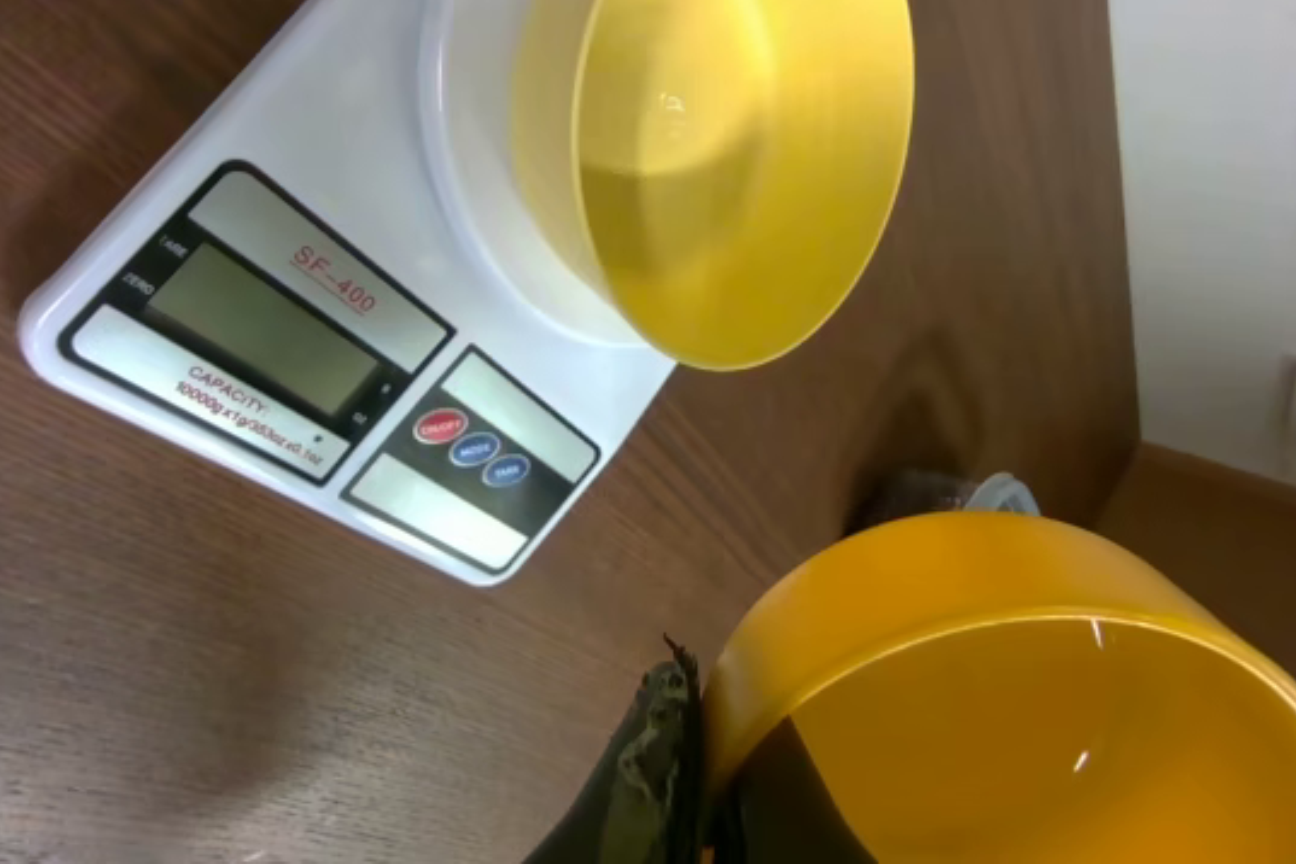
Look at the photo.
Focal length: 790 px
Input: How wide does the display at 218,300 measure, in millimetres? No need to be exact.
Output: The true width of the display at 218,300 is 18 mm.
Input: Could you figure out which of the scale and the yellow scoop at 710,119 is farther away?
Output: Given the scale and the yellow scoop at 710,119, the farther one from the lens is the yellow scoop.
